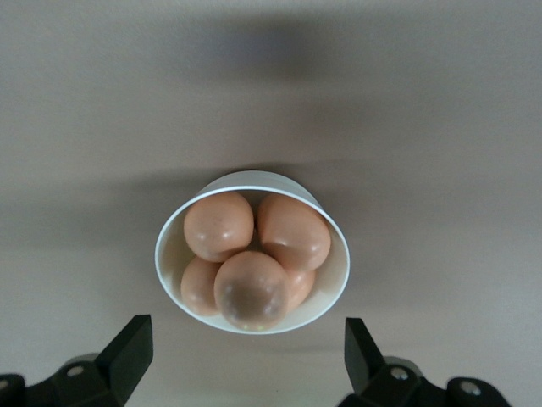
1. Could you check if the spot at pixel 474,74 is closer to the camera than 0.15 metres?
no
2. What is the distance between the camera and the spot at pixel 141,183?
about 0.222 metres
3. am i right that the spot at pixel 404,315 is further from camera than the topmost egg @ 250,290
yes
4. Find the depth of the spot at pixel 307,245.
about 0.187 metres
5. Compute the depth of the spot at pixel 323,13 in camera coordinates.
about 0.171 metres
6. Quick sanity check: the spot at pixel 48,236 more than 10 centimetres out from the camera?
yes
